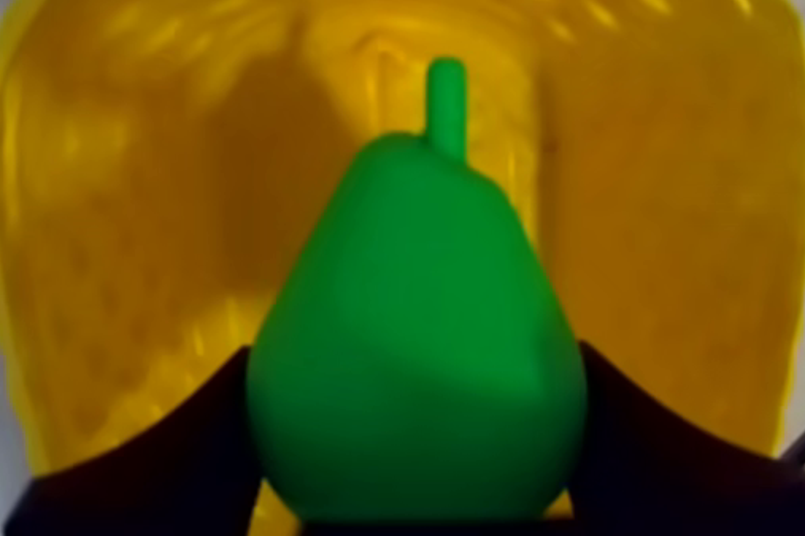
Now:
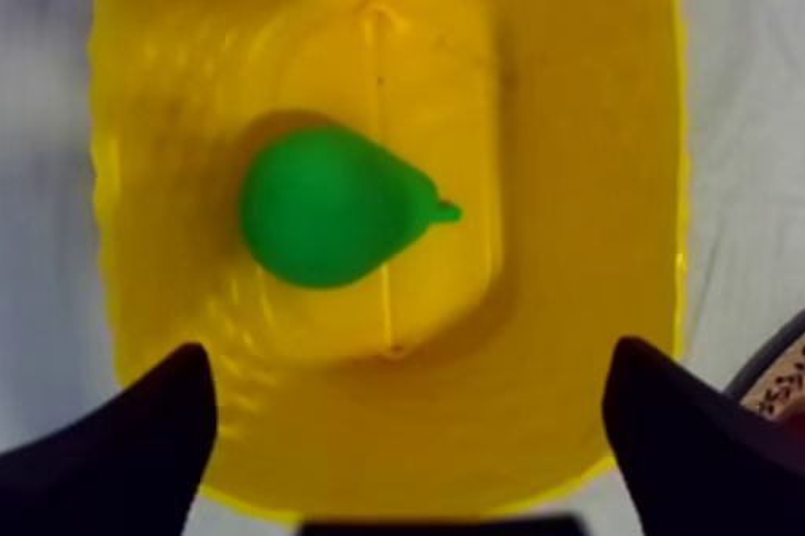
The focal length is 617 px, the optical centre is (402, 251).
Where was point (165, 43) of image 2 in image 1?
[85, 133]
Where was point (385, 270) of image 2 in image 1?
hidden
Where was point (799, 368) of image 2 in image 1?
out of view
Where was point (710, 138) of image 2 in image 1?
hidden
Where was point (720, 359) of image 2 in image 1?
hidden
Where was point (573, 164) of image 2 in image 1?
[632, 271]
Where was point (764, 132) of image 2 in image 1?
out of view
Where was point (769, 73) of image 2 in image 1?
out of view
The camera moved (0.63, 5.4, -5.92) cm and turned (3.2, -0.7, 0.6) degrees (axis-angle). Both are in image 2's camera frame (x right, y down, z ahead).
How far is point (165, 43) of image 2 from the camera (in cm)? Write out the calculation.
Match in image 1: (85, 133)
Lens distortion: too large to triangulate
Depth by eye: about 20.1 cm
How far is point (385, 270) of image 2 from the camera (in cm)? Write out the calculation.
Match in image 1: hidden, so can't triangulate
Depth by eye: about 29.9 cm
